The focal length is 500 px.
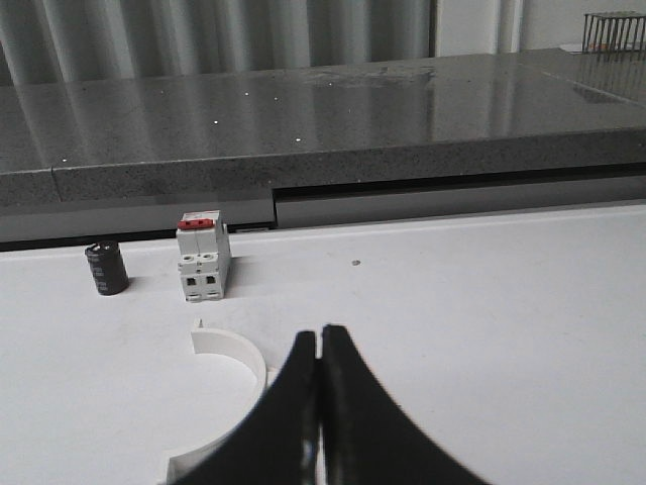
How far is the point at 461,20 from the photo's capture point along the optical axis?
104.9 cm

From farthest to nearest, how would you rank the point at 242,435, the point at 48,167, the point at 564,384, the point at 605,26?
the point at 605,26 → the point at 48,167 → the point at 564,384 → the point at 242,435

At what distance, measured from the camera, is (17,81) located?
1038 millimetres

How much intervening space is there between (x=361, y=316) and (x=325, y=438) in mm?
342

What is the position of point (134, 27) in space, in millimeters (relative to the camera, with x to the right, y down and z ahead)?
(-374, -410, 1015)

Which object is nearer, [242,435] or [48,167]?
[242,435]

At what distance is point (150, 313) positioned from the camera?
460 mm

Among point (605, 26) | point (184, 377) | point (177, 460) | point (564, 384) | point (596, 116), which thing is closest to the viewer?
point (177, 460)

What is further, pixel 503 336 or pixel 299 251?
pixel 299 251

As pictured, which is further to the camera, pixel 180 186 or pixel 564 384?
pixel 180 186

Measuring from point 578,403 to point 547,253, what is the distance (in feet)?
0.678

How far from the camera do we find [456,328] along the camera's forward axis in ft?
1.349

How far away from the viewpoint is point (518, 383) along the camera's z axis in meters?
0.353

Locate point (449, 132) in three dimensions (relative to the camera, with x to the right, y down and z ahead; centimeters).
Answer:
(14.9, -11.2, 57.1)

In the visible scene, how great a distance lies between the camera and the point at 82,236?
0.589m

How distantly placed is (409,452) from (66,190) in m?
0.557

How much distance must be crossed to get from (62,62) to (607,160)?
3.305ft

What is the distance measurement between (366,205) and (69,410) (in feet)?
1.212

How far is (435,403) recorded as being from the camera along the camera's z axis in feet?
1.120

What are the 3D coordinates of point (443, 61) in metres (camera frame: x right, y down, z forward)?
(0.254, -0.347, 1.023)

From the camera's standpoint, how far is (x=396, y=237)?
0.558 metres

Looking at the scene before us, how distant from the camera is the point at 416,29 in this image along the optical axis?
1.048 m

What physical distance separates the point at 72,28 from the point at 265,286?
2.720ft
